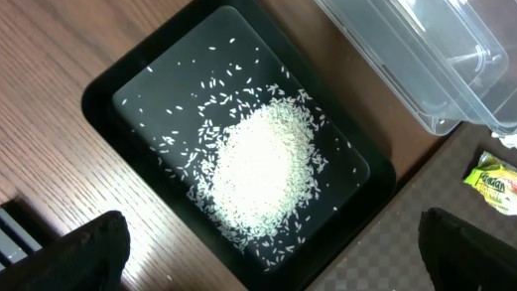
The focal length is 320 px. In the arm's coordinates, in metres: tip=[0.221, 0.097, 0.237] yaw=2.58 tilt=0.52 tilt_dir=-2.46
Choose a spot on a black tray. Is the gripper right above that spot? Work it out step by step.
Black tray: at (151, 82)
Spot straight below the gripper: (227, 152)
Offset right in the image ≈ -0.078 m
Offset up in the image ≈ 0.071 m
Image right, in the arm's axes = (cos(yaw), sin(yaw)) = (cos(2.58), sin(2.58)) = (-0.846, 0.533)
Image up, in the arm's axes = (-sin(yaw), cos(yaw)) = (-0.533, -0.846)
Move = offset right · image right + offset up · image up = -0.078 · (-0.846, 0.533) + 0.071 · (-0.533, -0.846) = (0.028, -0.102) m
Goal = tip + move = (0.221, 0.097) + (0.028, -0.102) = (0.249, -0.005) m
Distance to move = √(0.028² + (-0.102)²) = 0.106 m
Lined up (within 0.02 m)? 0.106 ≥ 0.02, so no
